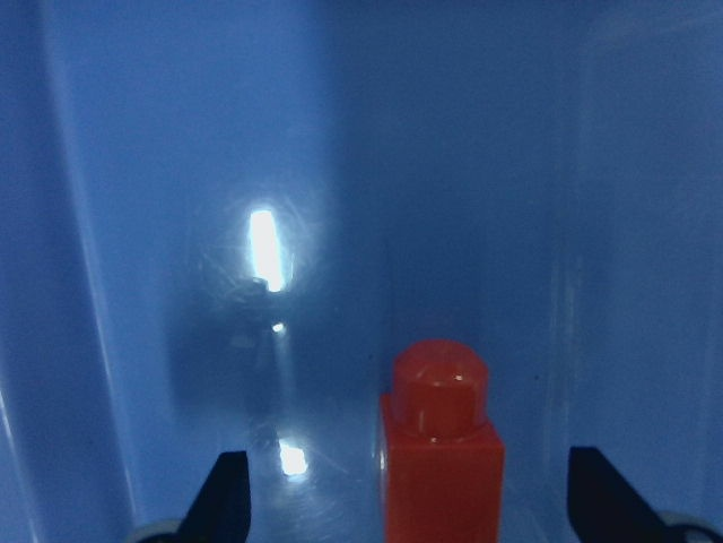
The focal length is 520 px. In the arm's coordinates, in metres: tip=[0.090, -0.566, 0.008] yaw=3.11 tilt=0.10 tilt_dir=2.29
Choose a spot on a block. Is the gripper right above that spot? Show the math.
Block: at (444, 453)
Where the gripper would land: (405, 461)
Error right in the picture ~ 0.009 m
Error up in the picture ~ 0.013 m
Picture right, in the arm's axes = (cos(yaw), sin(yaw)) = (cos(3.11), sin(3.11)) = (-1.000, 0.032)
Picture up, in the arm's axes = (-sin(yaw), cos(yaw)) = (-0.032, -1.000)
Move = error right * picture right + error up * picture up = 0.009 * (-1.000, 0.032) + 0.013 * (-0.032, -1.000) = (-0.009, -0.013) m
Target = tip + move = (0.090, -0.566) + (-0.009, -0.013) = (0.081, -0.579) m
Length of the move = sqrt((-0.009)**2 + (-0.013)**2) = 0.016 m
Lined up (within 0.02 m)? 0.016 < 0.02, so yes
